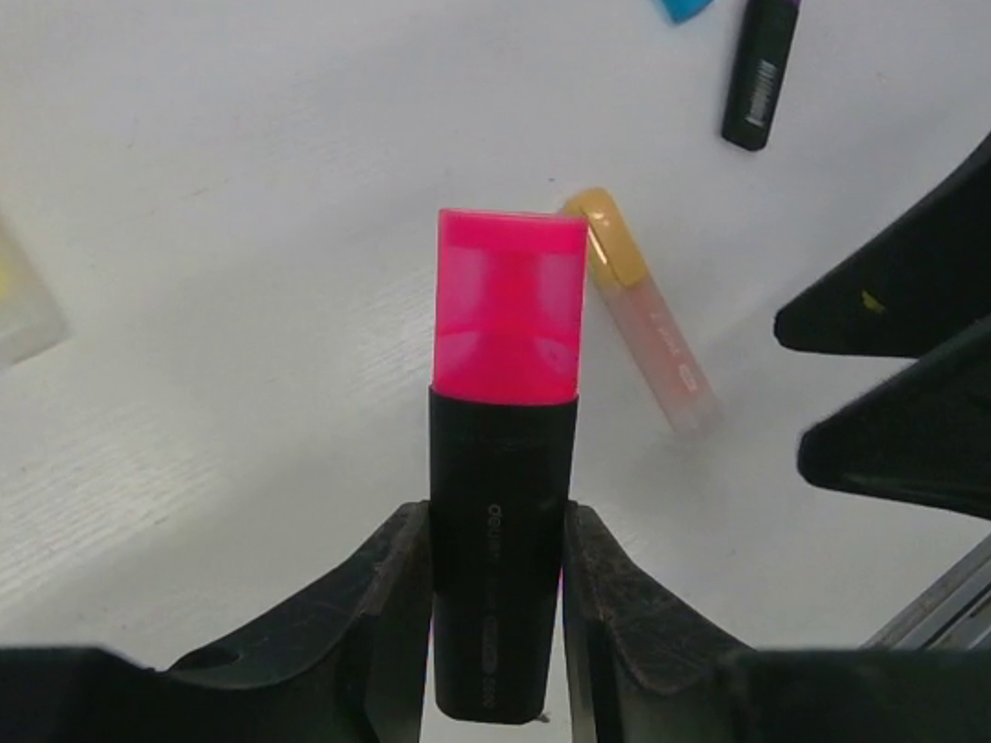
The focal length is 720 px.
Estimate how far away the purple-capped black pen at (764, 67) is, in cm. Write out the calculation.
Physical size ≈ 2.4 cm
Edge pixels: (735, 61), (783, 71)
Size in the image = √((783 − 735)² + (71 − 61)²) = 49 px
Distance from the camera = focal length × physical size / size in the image = 720 × 2.4 / 49 = 35.3 cm
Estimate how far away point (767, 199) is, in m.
0.352
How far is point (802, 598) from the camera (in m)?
0.340
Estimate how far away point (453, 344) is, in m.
0.126
